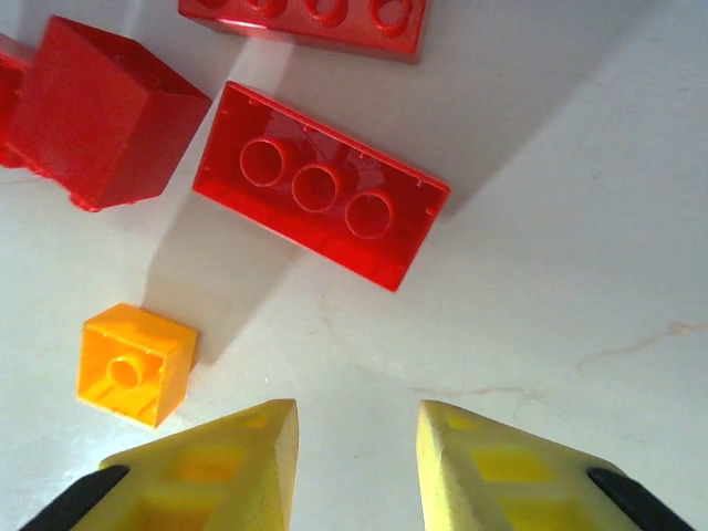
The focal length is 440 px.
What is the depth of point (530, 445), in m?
0.071
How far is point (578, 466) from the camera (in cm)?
6.5
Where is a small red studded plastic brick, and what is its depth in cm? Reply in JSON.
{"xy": [321, 188], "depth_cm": 11.8}
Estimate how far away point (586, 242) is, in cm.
12.7
